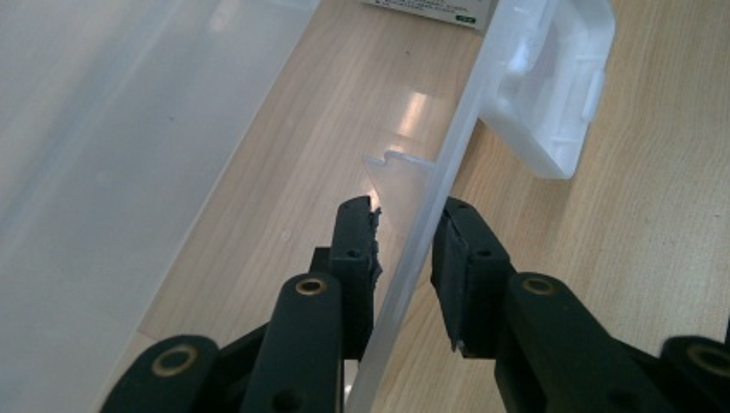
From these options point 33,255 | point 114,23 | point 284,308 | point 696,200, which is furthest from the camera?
point 114,23

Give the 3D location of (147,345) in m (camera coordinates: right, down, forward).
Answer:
(-0.109, 0.069, 0.186)

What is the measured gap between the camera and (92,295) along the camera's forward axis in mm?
198

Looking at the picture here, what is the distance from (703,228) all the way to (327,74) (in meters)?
0.195

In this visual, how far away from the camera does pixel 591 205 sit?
0.171 meters

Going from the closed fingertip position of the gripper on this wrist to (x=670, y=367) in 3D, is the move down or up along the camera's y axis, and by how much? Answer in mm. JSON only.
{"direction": "down", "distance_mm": 17}

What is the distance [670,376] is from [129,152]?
25.4cm

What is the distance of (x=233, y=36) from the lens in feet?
0.758

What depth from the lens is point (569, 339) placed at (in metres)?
0.057

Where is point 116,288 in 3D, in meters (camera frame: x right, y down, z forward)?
(-0.133, 0.043, 0.197)

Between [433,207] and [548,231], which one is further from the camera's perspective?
[548,231]

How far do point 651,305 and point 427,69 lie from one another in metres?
0.153

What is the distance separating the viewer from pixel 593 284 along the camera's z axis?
0.162 metres

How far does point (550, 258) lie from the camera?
0.550 ft

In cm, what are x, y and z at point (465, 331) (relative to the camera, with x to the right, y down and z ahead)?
(2.1, 2.6, 7.9)

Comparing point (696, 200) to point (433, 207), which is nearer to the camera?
point (433, 207)

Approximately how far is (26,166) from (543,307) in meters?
0.294

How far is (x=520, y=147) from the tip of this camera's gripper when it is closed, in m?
0.046

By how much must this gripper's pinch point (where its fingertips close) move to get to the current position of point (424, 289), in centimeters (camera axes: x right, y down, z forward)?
(1.7, 3.1, 5.8)

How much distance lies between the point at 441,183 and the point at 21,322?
0.242 m

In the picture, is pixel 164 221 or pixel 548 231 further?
pixel 164 221

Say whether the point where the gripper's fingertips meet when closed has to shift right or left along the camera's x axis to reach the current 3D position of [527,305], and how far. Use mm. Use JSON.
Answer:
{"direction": "right", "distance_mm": 19}

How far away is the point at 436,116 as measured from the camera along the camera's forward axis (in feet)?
0.641

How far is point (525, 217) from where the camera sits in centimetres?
17.4

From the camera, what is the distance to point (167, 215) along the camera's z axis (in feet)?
0.670

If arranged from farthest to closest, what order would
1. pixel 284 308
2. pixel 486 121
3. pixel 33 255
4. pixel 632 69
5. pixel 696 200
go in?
pixel 33 255, pixel 632 69, pixel 696 200, pixel 486 121, pixel 284 308

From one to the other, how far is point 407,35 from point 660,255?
16.6 cm
